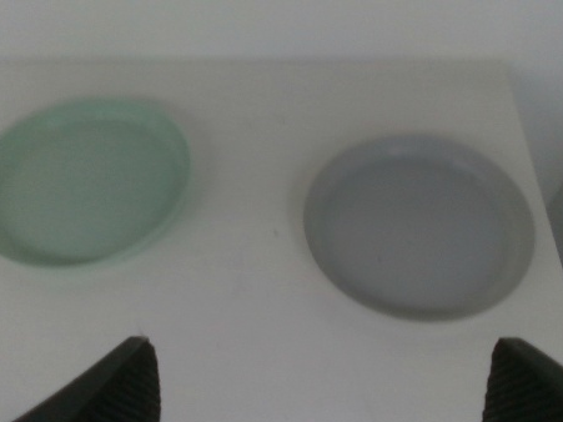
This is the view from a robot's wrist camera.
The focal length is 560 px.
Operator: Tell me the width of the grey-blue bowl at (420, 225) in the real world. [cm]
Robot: 19.0 cm
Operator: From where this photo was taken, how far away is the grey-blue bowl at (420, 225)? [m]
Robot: 0.475 m
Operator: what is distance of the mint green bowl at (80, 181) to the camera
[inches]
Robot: 19.7 in
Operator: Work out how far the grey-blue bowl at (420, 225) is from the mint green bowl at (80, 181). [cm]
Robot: 29.8 cm
